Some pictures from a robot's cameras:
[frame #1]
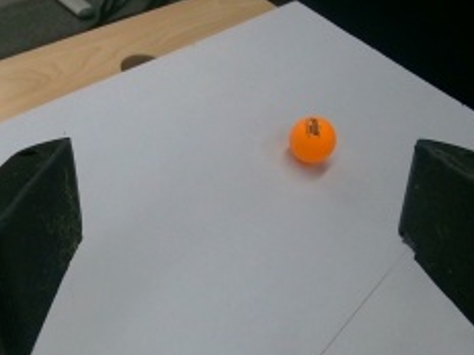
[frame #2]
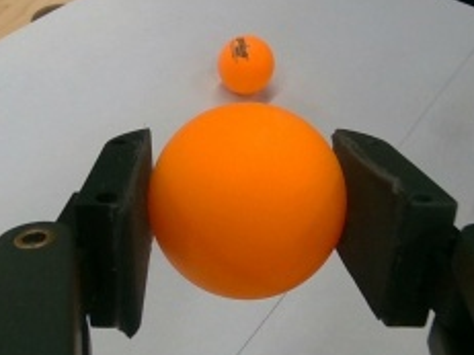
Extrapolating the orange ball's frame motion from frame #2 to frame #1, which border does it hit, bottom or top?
Bottom
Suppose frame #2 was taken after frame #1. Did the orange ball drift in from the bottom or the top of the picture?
The bottom
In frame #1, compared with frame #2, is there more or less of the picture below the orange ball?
Less
